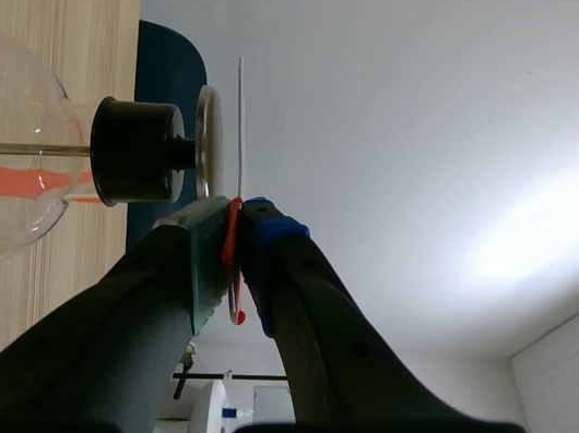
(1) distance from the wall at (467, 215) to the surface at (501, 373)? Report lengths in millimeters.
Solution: 1505 mm
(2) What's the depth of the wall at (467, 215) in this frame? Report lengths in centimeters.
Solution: 149 cm
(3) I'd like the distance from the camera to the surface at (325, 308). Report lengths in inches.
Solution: 3 in
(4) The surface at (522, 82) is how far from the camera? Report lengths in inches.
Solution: 42 in
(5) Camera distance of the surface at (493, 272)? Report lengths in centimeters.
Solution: 179 cm
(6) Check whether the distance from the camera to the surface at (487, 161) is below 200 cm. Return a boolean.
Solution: true
